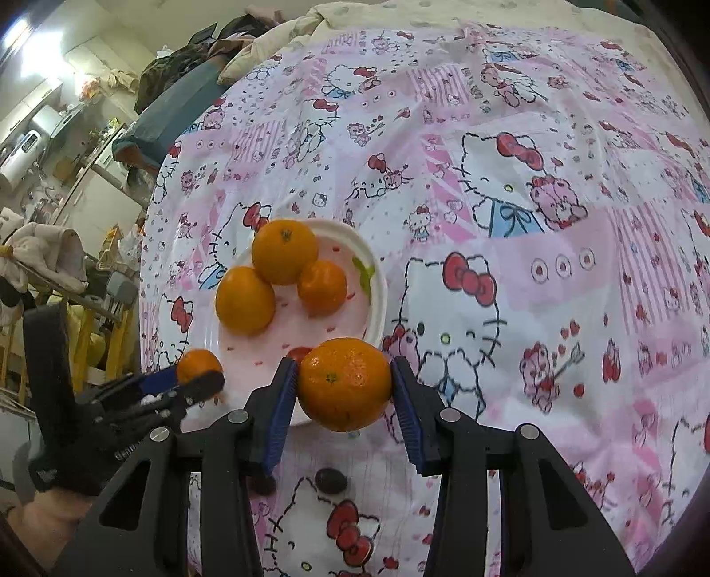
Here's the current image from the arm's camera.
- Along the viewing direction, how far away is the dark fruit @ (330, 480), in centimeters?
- 17.5 cm
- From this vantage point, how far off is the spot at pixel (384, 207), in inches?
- 10.1 in
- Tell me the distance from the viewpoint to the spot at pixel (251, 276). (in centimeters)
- 23.9 cm
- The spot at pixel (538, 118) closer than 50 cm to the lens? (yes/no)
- yes
